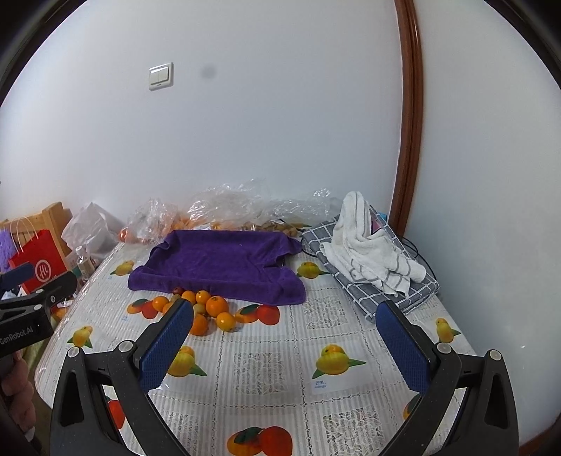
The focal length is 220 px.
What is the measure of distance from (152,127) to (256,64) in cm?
38.0

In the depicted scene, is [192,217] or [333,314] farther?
[192,217]

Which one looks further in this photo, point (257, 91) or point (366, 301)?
point (257, 91)

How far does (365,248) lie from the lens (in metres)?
0.432

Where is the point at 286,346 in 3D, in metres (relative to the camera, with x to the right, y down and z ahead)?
(0.004, 0.177, 0.325)

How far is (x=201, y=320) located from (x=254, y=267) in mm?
189

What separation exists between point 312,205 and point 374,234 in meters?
0.183

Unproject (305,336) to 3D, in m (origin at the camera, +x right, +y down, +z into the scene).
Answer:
(0.036, 0.167, 0.342)

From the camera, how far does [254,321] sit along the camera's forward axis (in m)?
0.370

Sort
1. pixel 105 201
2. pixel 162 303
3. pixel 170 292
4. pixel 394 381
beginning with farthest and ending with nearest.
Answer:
pixel 105 201
pixel 170 292
pixel 162 303
pixel 394 381

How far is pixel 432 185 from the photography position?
0.520 metres

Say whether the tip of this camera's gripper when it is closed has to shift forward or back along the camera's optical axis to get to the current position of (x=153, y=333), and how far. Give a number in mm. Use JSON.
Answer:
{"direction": "back", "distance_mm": 57}

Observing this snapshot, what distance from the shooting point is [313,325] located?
14.31 inches

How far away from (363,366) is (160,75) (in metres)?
0.901

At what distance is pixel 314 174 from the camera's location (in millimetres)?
649

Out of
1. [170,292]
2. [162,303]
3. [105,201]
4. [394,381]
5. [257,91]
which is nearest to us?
[394,381]

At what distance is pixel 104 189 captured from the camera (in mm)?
616

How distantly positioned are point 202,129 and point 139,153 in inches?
9.73

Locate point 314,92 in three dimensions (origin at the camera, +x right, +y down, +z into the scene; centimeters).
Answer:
(8.8, -43.1, 52.5)

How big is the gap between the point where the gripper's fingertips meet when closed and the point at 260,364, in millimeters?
231

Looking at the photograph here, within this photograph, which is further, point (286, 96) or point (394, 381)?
point (286, 96)

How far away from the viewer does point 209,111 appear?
0.536 meters

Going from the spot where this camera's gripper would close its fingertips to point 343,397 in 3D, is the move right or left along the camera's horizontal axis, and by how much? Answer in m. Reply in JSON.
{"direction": "right", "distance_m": 0.083}

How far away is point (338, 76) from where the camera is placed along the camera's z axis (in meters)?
0.498

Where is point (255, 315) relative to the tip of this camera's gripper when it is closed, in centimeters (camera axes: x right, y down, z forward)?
(-5.4, 10.5, 25.2)

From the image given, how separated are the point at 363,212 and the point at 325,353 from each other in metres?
0.313

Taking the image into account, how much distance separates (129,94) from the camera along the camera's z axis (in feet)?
1.520
